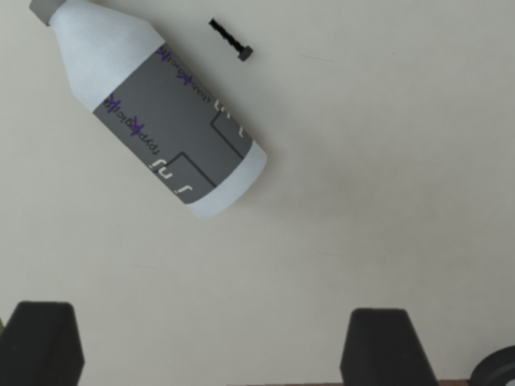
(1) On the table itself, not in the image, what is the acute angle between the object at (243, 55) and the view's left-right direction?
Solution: approx. 44 deg
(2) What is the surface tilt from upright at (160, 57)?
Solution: approx. 25 deg
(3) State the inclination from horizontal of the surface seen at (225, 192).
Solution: approx. 11 deg
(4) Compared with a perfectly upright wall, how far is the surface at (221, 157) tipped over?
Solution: approx. 55 deg
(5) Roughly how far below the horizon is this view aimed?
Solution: approx. 63 deg
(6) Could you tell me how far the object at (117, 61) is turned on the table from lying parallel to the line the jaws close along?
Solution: approx. 47 deg
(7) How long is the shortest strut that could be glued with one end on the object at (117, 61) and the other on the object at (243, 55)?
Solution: approx. 0.029 m
